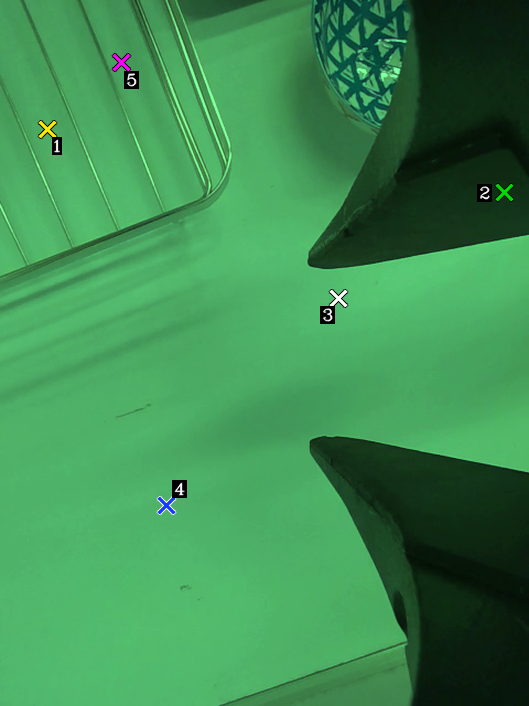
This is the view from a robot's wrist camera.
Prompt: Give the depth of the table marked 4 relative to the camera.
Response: 31.0 centimetres

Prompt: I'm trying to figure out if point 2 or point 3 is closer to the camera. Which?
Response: Point 2

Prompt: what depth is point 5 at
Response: 26.9 centimetres

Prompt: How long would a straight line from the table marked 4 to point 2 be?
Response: 29.4 centimetres

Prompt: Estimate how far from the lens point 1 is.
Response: 27.1 centimetres

